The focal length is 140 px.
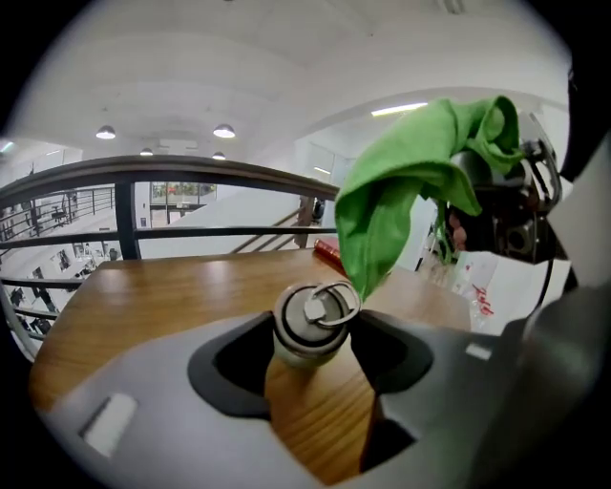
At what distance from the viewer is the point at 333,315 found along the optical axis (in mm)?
82

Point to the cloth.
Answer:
(400, 192)

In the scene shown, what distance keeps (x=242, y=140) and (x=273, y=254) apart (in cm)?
525.8

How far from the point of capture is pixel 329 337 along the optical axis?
0.251 feet

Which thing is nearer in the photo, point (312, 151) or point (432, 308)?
point (432, 308)

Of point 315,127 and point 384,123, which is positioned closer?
point 315,127

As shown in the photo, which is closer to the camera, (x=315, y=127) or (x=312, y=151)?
(x=315, y=127)

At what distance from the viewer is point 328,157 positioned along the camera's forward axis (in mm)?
3506

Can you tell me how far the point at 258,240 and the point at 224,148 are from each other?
14.659ft

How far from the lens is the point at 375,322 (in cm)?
6.5

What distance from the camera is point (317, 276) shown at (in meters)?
0.38

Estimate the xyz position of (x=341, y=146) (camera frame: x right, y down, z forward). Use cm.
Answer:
(89.1, -260.4, 342.2)

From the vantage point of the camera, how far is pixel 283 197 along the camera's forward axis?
7.281 feet

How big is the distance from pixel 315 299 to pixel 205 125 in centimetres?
531.8

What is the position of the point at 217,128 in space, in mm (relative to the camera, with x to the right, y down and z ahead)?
(-1965, -2454, 2282)

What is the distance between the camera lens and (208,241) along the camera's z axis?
1.61 metres

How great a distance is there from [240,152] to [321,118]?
393.4 cm

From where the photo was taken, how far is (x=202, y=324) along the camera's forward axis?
0.17 meters
